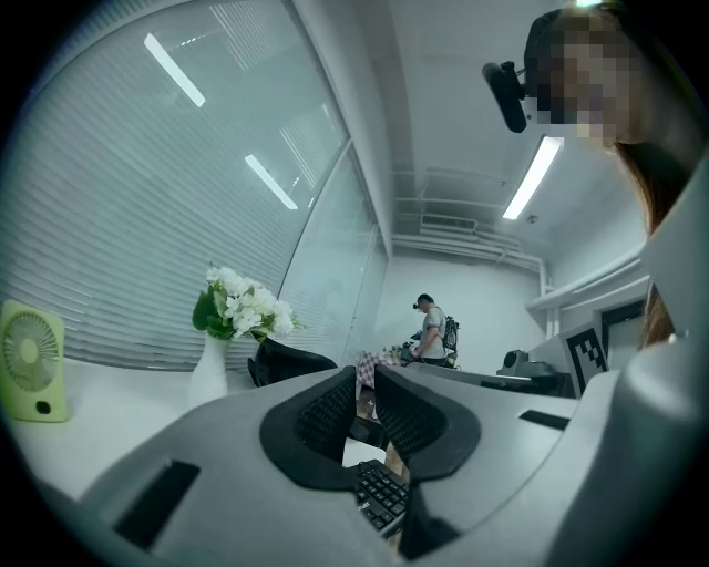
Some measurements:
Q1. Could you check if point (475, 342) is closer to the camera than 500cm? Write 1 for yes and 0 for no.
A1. 1

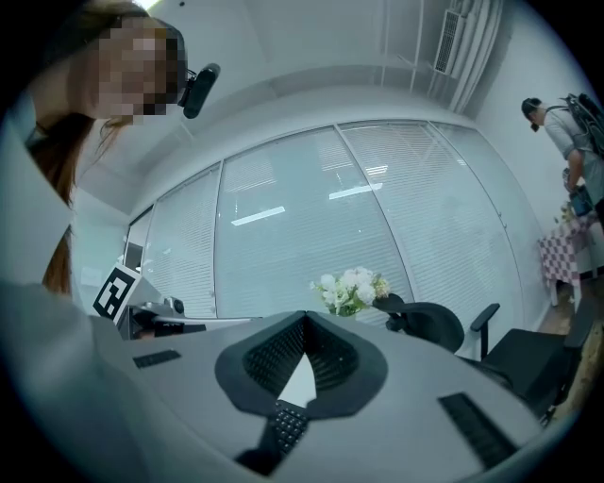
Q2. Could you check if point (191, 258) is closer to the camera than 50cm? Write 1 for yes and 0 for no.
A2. 0

